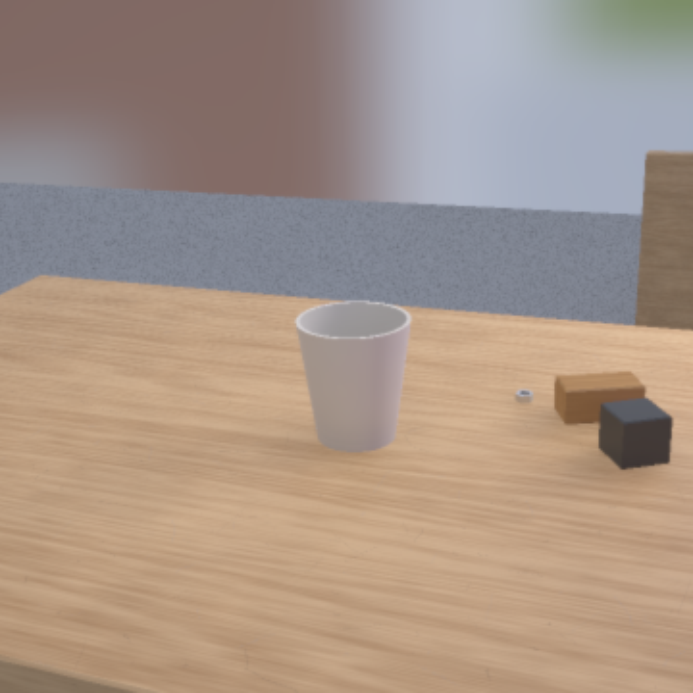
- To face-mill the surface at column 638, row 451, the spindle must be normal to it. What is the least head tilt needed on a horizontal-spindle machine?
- 0°
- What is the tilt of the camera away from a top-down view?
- 70°
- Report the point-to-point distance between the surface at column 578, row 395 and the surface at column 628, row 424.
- 8 cm
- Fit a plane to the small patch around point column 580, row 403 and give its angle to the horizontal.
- 90°
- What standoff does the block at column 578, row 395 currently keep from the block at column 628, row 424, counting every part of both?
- 4 cm
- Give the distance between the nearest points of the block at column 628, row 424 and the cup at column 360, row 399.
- 15 cm
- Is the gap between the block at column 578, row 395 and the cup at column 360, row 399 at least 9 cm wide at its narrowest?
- yes
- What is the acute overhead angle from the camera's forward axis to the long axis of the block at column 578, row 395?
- 85°
